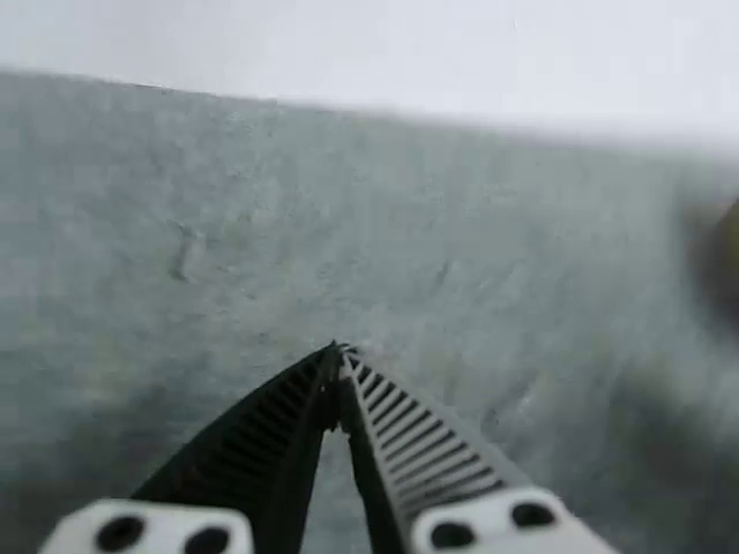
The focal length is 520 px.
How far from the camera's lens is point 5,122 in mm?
355

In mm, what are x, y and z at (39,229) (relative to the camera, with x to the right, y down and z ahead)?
(-181, -26, 287)

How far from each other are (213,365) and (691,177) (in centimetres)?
42.3

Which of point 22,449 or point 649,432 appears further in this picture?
point 649,432

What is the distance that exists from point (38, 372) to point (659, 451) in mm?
272

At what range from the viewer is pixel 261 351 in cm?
24.5

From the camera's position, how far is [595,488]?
0.213 metres

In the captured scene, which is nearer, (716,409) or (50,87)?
(716,409)

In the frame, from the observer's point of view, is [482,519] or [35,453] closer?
[482,519]

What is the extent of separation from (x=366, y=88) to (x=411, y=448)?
1.253 feet

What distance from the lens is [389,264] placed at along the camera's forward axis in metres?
0.305

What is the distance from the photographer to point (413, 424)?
10.0 cm

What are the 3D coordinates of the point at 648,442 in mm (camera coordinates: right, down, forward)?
(125, 74, 233)

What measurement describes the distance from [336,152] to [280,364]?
0.663ft

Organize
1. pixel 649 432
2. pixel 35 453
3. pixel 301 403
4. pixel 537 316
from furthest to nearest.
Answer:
pixel 537 316
pixel 649 432
pixel 35 453
pixel 301 403

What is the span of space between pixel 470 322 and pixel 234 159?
20.2 cm

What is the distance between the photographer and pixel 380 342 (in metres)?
0.259

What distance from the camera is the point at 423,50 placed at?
15.97 inches

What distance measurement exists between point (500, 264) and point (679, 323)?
0.344 feet

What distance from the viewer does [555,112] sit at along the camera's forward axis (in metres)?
0.439

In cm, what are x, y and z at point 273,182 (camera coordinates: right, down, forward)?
(-6.5, -6.3, 35.0)

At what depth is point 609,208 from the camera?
1.276 feet

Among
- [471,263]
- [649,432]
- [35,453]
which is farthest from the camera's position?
[471,263]
